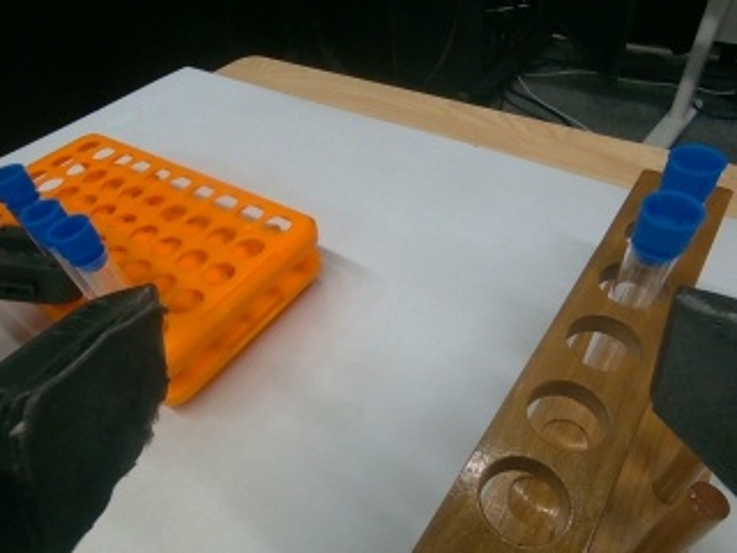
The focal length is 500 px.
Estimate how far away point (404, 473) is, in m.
0.22
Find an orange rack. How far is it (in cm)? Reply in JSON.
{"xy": [206, 240], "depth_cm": 28.4}
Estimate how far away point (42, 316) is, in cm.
32.3
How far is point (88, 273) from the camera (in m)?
0.20
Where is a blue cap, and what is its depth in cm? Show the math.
Position in the image: (673, 213)
Edge pixels: (643, 261), (683, 193)
Span in the image = sqrt((683 - 643)^2 + (261 - 193)^2) = 79 px
Physical span ≈ 2.2 cm
Distance = focal length * physical span / span in the image = 500 * 2.2 / 79 = 13.9 cm
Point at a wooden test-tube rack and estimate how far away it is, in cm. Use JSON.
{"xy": [551, 466], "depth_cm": 13.4}
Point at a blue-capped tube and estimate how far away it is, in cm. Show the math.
Position in the image: (74, 236)
Edge pixels: (71, 266), (103, 247)
Span in the image = sqrt((103 - 71)^2 + (266 - 247)^2) = 37 px
Physical span ≈ 1.4 cm
Distance = focal length * physical span / span in the image = 500 * 1.4 / 37 = 18.9 cm
